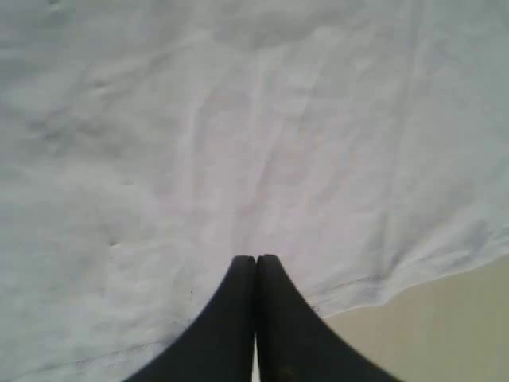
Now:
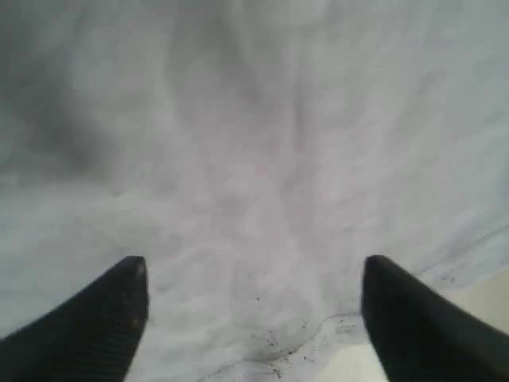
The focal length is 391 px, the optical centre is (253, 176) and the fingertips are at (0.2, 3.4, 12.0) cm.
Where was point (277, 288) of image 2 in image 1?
[207, 286]
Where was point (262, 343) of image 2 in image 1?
[178, 329]
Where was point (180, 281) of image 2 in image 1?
[138, 264]
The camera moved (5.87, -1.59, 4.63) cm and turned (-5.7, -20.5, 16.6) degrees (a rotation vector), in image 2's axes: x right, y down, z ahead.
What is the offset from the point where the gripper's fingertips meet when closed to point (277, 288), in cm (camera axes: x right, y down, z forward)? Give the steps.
Same point in image 1: (207, 286)
Lens distortion: small
With the camera's turn undone = (207, 286) rotated by (5.7, 20.5, -16.6) degrees = (375, 236)
Parallax in x = 375 - 277 = 98 px
Pixels from centre = 375 - 253 = 122 px
Depth = (focal length * move right - pixels from centre * move ahead) / parallax = (391 * 5.87 - 122 * 4.63) / 98 = (2295.17 - 564.86) / 98 = 1730.31 / 98 = 17.7 cm
Right of the camera = (x - centre x) * depth / focal length = (277 - 253) * 17.7 / 391 = 1.1 cm
Down from the camera = (y - centre y) * depth / focal length = (288 - 176) * 17.7 / 391 = 5.1 cm
Offset = (right, down, depth) - fingertips = (1.1, 5.1, 17.7) - (0.2, 3.4, 12.0) = (0.9, 1.7, 5.7) cm
Between the fingers? no
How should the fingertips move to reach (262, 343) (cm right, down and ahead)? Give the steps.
Same point in image 1: (178, 329)
Lens distortion: small
With the camera's turn undone = (178, 329) rotated by (5.7, 20.5, -16.6) degrees = (358, 282)
Parallax in x = 358 - 262 = 96 px
Pixels from centre = 358 - 253 = 105 px
Depth = (focal length * move right - pixels from centre * move ahead) / parallax = (391 * 5.87 - 105 * 4.63) / 96 = (2295.17 - 486.15) / 96 = 1809.02 / 96 = 18.8 cm
Right of the camera = (x - centre x) * depth / focal length = (262 - 253) * 18.8 / 391 = 0.4 cm
Down from the camera = (y - centre y) * depth / focal length = (343 - 176) * 18.8 / 391 = 8.0 cm
Offset = (right, down, depth) - fingertips = (0.4, 8.0, 18.8) - (0.2, 3.4, 12.0) = (0.2, 4.6, 6.8) cm
Between the fingers? no
